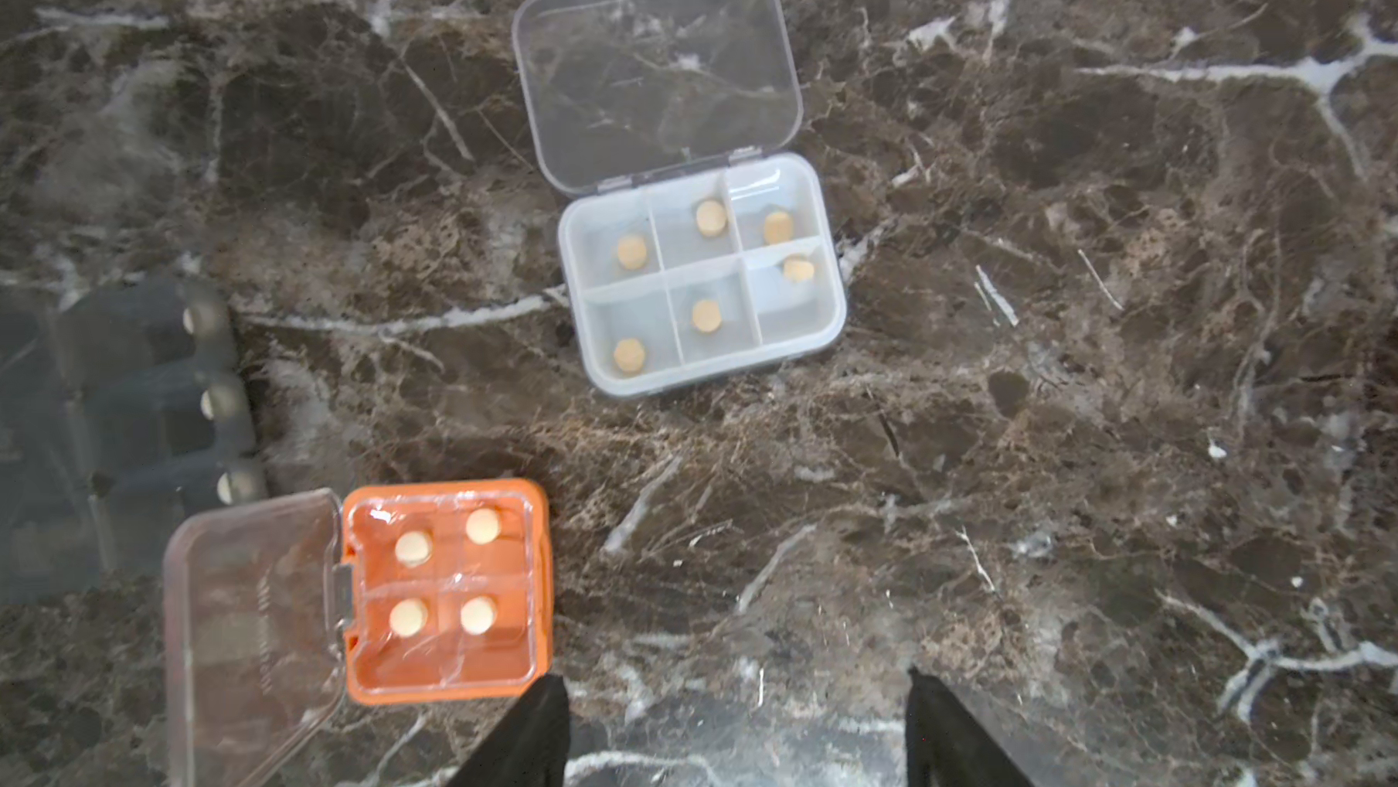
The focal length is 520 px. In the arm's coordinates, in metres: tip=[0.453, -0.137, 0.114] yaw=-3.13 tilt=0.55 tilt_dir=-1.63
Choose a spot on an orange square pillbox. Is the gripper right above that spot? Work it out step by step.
Orange square pillbox: pixel (450, 591)
Where the gripper would land: (723, 580)
Gap right in the picture ≈ -0.097 m
Gap up in the picture ≈ -0.002 m
Picture right, in the arm's axes = (cos(yaw), sin(yaw)) = (cos(-3.13), sin(-3.13)) = (-1.000, -0.012)
Picture up, in the arm's axes = (-sin(yaw), cos(yaw)) = (0.012, -1.000)
Move = gap right × picture right + gap up × picture up = -0.097 × (-1.000, -0.012) + (-0.002) × (0.012, -1.000) = (0.097, 0.003) m
Target = tip + move = (0.453, -0.137) + (0.097, 0.003) = (0.550, -0.134) m
Length of the move = √(0.097² + 0.003²) = 0.097 m
Lined up (within 0.02 m)? 0.097 ≥ 0.02, so no
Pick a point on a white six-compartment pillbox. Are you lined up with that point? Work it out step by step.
White six-compartment pillbox: pixel (702, 271)
Where the gripper would land: (723, 580)
Gap right in the picture ≈ -0.009 m
Gap up in the picture ≈ 0.102 m
Picture right, in the arm's axes = (cos(yaw), sin(yaw)) = (cos(-3.13), sin(-3.13)) = (-1.000, -0.012)
Picture up, in the arm's axes = (-sin(yaw), cos(yaw)) = (0.012, -1.000)
Move = gap right × picture right + gap up × picture up = -0.009 × (-1.000, -0.012) + 0.102 × (0.012, -1.000) = (0.010, -0.102) m
Target = tip + move = (0.453, -0.137) + (0.010, -0.102) = (0.463, -0.239) m
Length of the move = √(0.010² + (-0.102)²) = 0.102 m
Lined up (within 0.02 m)? 0.102 ≥ 0.02, so no
